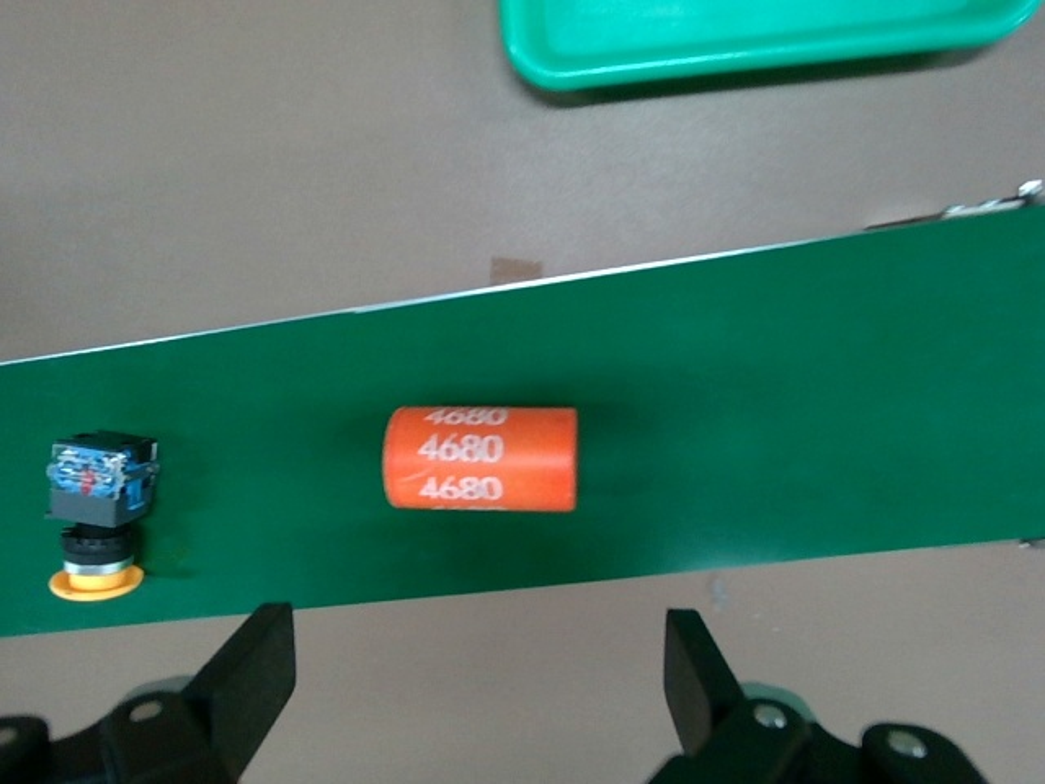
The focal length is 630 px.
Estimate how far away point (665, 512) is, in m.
0.301
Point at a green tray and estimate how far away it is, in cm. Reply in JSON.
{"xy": [567, 44], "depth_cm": 32.8}
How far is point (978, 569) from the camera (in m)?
0.365
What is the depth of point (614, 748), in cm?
41.1
